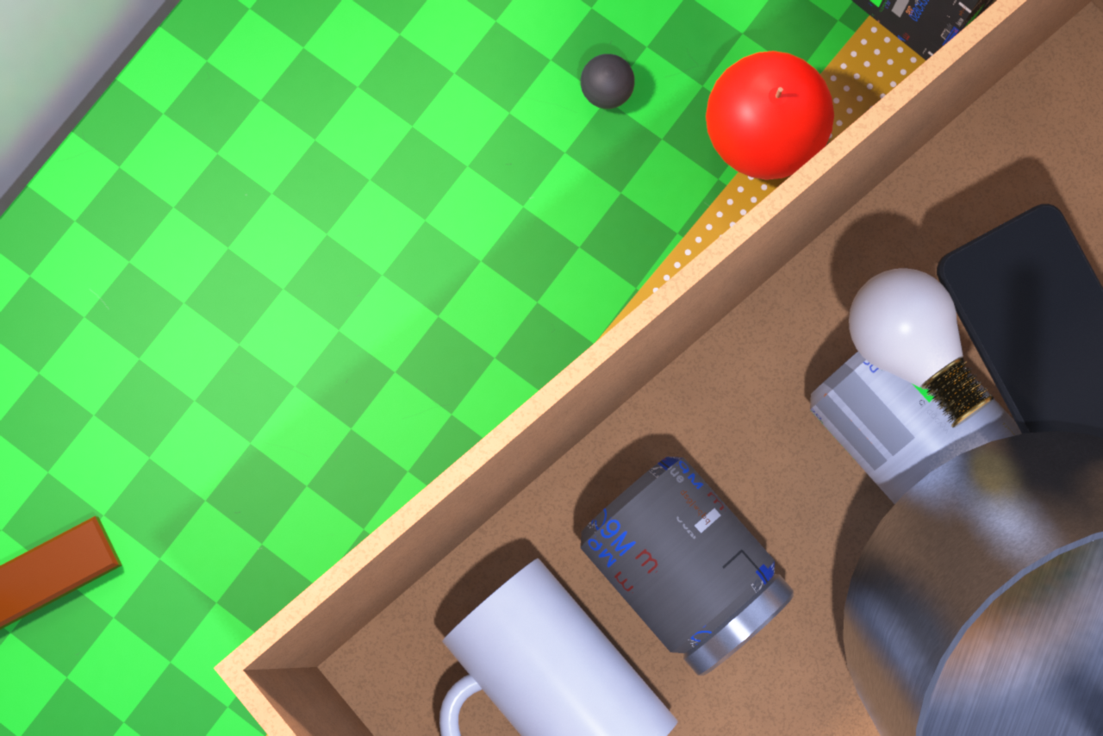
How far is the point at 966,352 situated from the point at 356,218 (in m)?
0.353

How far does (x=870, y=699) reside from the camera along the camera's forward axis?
78.9 cm

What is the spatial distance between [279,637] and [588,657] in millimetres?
205

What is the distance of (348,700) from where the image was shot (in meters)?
0.880

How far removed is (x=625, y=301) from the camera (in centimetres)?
92.1

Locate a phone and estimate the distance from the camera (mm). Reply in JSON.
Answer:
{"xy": [1034, 319], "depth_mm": 827}

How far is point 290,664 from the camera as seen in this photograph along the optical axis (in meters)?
0.782

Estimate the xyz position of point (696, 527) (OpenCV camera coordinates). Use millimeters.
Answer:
(74, 81, 826)

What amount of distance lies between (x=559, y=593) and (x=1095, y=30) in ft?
1.488

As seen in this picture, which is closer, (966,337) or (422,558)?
(422,558)

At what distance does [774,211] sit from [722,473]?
0.235m

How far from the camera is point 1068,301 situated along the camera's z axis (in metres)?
0.829

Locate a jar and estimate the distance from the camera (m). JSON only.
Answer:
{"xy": [686, 564], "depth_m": 0.821}

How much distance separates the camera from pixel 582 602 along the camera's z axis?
0.889 metres

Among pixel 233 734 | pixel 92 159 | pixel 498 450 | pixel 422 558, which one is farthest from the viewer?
pixel 92 159

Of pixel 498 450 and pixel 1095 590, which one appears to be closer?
pixel 498 450

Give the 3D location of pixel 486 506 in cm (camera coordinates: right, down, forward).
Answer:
(-3.3, 7.1, 83.1)

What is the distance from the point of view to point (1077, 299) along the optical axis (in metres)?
0.829

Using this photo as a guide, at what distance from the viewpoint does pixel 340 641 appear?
33.96 inches
